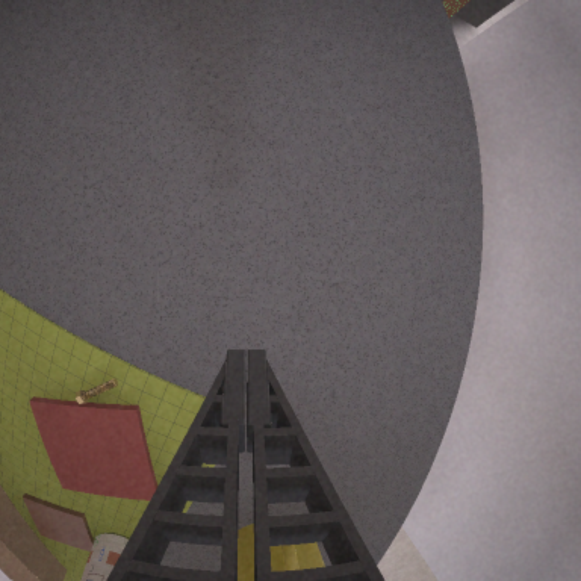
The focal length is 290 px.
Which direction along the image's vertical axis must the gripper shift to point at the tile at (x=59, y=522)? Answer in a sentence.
From the wrist cam's viewpoint, getting the tool on the tile at (x=59, y=522) means going down.

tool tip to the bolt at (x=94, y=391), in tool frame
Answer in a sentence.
The TCP reaches the bolt at (x=94, y=391) after a tool-frame translation of 10.7cm to the left, 5.3cm down and 2.7cm forward.

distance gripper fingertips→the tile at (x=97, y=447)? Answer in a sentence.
From the fingertips, the distance to the tile at (x=97, y=447) comes to 15.3cm.

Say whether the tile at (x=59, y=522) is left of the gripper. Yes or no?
yes

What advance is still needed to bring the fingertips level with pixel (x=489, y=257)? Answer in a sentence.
The forward distance from the fingertips along the gripper's pointing direction to pixel (x=489, y=257) is 17.5cm.

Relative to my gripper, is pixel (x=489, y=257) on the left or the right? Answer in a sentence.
With respect to the fingers, pixel (x=489, y=257) is located on the right.

